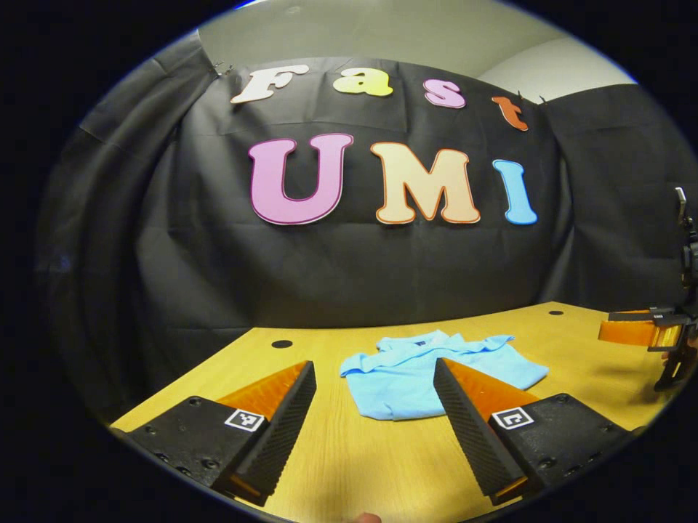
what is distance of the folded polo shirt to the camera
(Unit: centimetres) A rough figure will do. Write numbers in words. Thirty-five centimetres
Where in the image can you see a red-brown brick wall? Not in this picture
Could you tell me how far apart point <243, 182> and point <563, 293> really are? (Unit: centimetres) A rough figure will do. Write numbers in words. One hundred twenty-one centimetres
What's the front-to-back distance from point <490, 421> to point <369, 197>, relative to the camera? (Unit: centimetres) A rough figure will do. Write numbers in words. Fifty-seven centimetres
